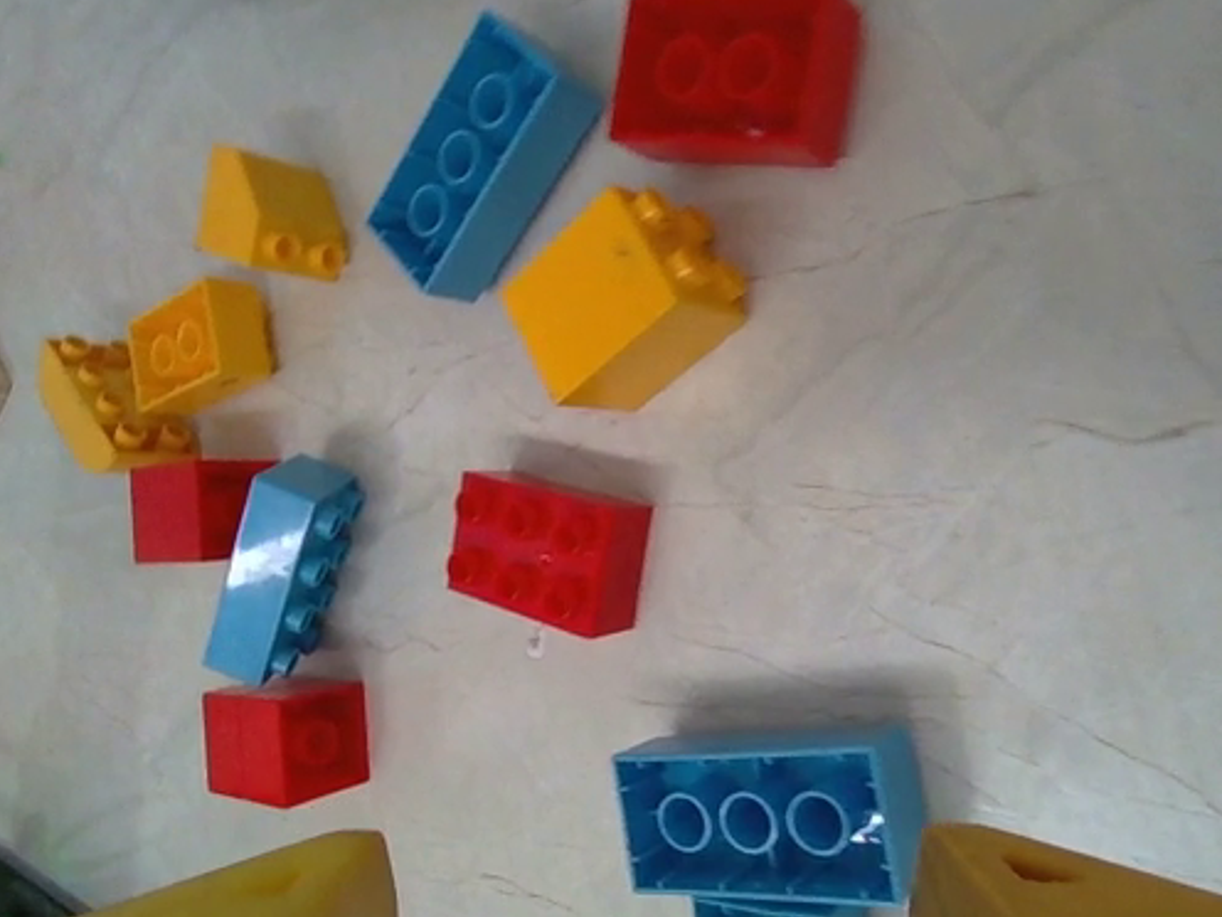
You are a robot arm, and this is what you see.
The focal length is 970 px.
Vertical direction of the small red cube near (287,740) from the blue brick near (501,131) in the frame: down
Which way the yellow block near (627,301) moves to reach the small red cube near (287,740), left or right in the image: left.
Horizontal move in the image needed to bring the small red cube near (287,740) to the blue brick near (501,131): right.
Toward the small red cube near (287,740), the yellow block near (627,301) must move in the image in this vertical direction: down.
